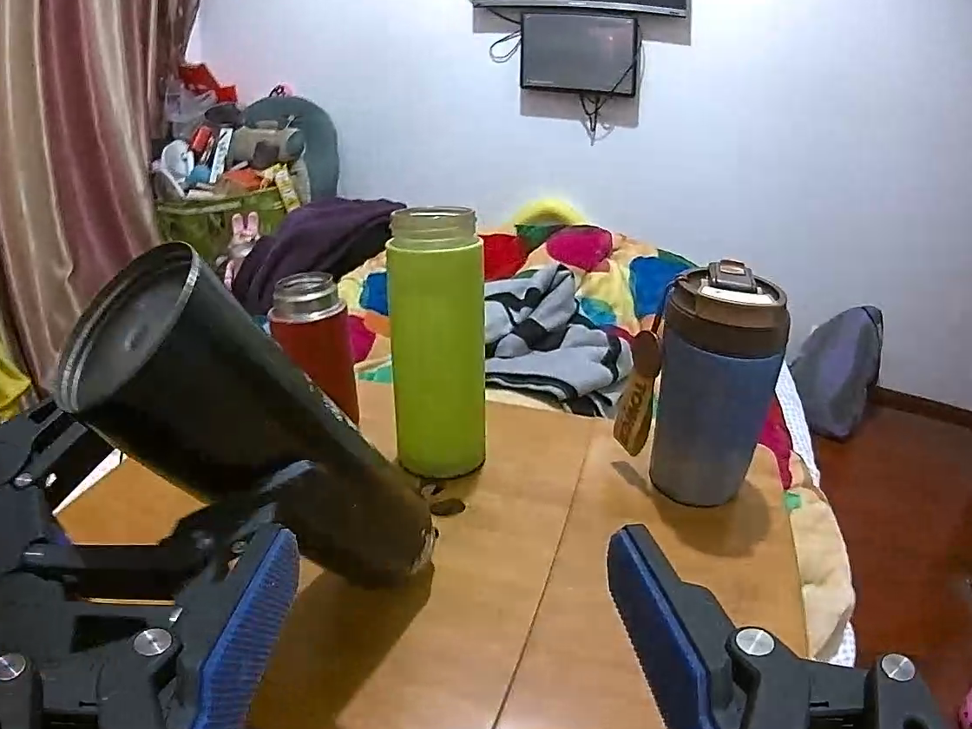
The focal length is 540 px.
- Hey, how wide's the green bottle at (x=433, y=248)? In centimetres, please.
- 5.9 centimetres
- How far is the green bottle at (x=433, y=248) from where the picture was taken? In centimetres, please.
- 30.7 centimetres
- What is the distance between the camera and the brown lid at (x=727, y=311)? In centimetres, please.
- 26.8 centimetres
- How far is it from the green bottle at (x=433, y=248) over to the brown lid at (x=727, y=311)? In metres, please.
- 0.174 metres
